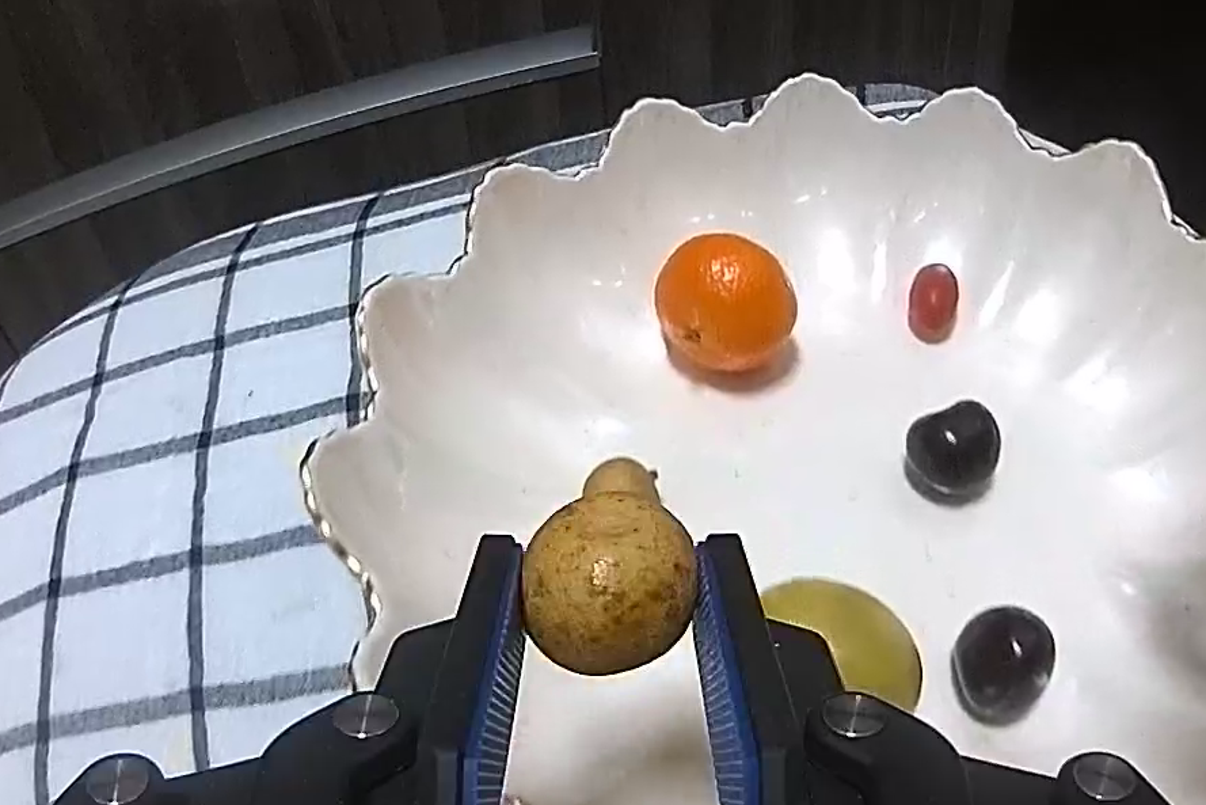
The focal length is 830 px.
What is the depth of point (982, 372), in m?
0.270
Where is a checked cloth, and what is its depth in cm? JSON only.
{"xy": [102, 512], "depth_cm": 26.4}
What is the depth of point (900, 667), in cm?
16.3
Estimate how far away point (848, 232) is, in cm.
30.1
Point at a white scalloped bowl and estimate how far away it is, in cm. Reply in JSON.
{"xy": [1133, 363], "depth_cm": 24.0}
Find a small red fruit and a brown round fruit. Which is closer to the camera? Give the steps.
Small red fruit: at (932, 302), depth ≈ 27.7 cm
Brown round fruit: at (608, 603), depth ≈ 10.4 cm
Depths: 10.4 < 27.7
Closer: brown round fruit
